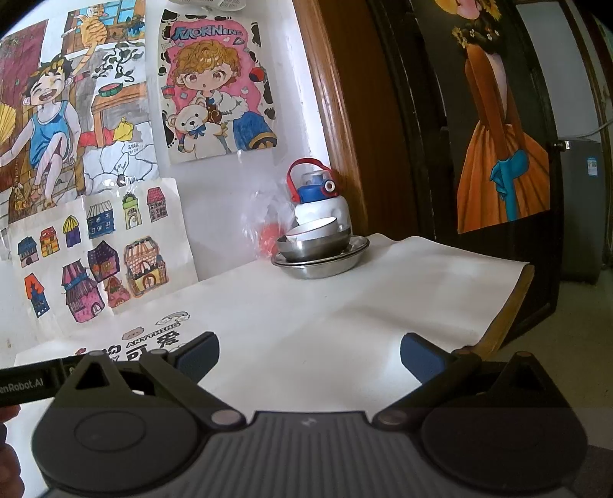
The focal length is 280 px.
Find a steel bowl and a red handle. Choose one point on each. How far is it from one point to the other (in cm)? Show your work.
Steel bowl: at (297, 251), depth ~ 43.6 cm
Red handle: at (318, 163), depth ~ 60.6 cm
Gap in the image plane ~ 21.0 cm
Depth gap = 60.6 - 43.6 = 17.0 cm
Distance = sqrt(gap in the image plane**2 + depth gap**2) = sqrt(21.0**2 + 17.0**2) = 27.0 cm
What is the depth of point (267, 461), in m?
0.042
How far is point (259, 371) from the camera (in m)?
0.242
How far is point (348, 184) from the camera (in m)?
0.612
